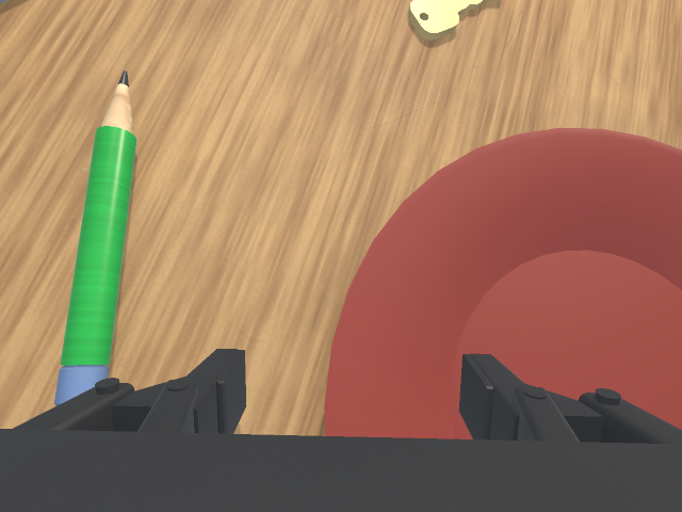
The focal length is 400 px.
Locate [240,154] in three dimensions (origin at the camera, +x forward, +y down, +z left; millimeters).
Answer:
(146, -37, 36)

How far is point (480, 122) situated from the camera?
163 mm

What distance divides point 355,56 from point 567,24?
10.1cm

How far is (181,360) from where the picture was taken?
4.97 inches

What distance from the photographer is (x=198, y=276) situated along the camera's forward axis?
0.133 meters

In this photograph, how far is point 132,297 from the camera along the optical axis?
0.424ft

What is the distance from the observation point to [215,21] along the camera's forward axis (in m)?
0.160

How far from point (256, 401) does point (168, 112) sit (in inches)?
4.17

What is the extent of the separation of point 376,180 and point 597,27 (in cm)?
13.2

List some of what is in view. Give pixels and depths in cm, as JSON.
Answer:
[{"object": "marker", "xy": [99, 252], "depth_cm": 12.0}, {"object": "key", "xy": [439, 15], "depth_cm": 17.0}, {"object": "plate", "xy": [518, 284], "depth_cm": 14.2}]

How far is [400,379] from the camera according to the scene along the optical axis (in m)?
0.122

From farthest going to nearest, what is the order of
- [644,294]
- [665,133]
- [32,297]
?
[665,133] > [644,294] > [32,297]

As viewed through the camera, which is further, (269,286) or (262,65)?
(262,65)

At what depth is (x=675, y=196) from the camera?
148mm

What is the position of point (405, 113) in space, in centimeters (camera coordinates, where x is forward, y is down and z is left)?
(16.0, -5.6, -2.5)

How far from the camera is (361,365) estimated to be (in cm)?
11.7

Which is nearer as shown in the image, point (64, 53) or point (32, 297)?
point (32, 297)

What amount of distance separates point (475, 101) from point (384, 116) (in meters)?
0.040
